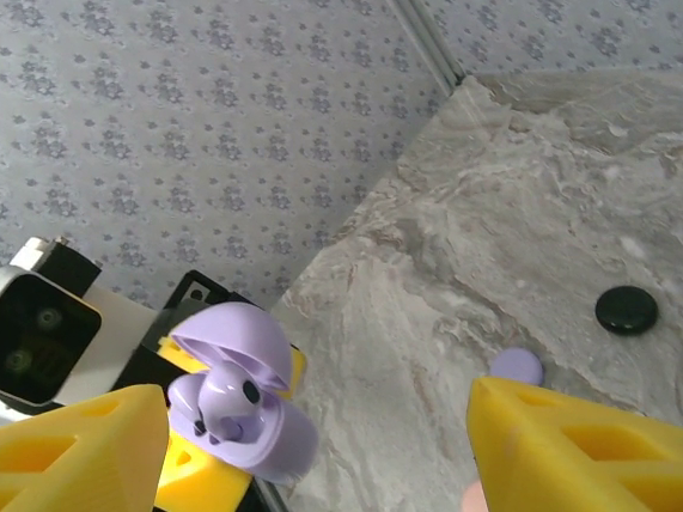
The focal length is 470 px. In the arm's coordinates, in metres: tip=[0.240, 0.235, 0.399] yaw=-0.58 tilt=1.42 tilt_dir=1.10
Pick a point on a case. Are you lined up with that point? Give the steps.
Case: at (275, 433)
Where the gripper would land if lowered vertically: below the image
Gap right in the image: about -0.024 m
Gap up in the image: about 0.007 m
Image right, in the arm's axes = (cos(yaw), sin(yaw)) = (cos(-0.58), sin(-0.58)) = (0.836, -0.548)
Image up, in the arm's axes = (-sin(yaw), cos(yaw)) = (0.548, 0.836)
Move = gap right * image right + gap up * image up = -0.024 * (0.836, -0.548) + 0.007 * (0.548, 0.836) = (-0.016, 0.019) m
New position = tip + move = (0.240, 0.235) + (-0.016, 0.019) = (0.224, 0.254) m
Length of the move = sqrt((-0.016)^2 + 0.019^2) = 0.025 m
Lined up (within 0.02 m)? 0.025 >= 0.02, so no
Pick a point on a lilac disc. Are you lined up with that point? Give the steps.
Lilac disc: at (516, 364)
Where the gripper would land if lowered vertically: below the image
Gap right in the image: about -0.018 m
Gap up in the image: about 0.227 m
Image right, in the arm's axes = (cos(yaw), sin(yaw)) = (cos(-0.58), sin(-0.58)) = (0.836, -0.548)
Image up, in the arm's axes = (-sin(yaw), cos(yaw)) = (0.548, 0.836)
Move = gap right * image right + gap up * image up = -0.018 * (0.836, -0.548) + 0.227 * (0.548, 0.836) = (0.109, 0.200) m
New position = tip + move = (0.240, 0.235) + (0.109, 0.200) = (0.349, 0.435) m
Length of the move = sqrt(0.109^2 + 0.200^2) = 0.228 m
Lined up (within 0.02 m)? 0.228 >= 0.02, so no
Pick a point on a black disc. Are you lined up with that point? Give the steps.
Black disc: at (627, 310)
Where the gripper would land if lowered vertically: below the image
Gap right in the image: about 0.091 m
Gap up in the image: about 0.235 m
Image right, in the arm's axes = (cos(yaw), sin(yaw)) = (cos(-0.58), sin(-0.58)) = (0.836, -0.548)
Image up, in the arm's axes = (-sin(yaw), cos(yaw)) = (0.548, 0.836)
Move = gap right * image right + gap up * image up = 0.091 * (0.836, -0.548) + 0.235 * (0.548, 0.836) = (0.205, 0.147) m
New position = tip + move = (0.240, 0.235) + (0.205, 0.147) = (0.445, 0.382) m
Length of the move = sqrt(0.205^2 + 0.147^2) = 0.252 m
Lined up (within 0.02 m)? 0.252 >= 0.02, so no
